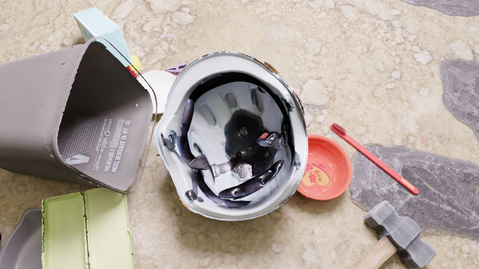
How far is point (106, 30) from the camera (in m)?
0.65
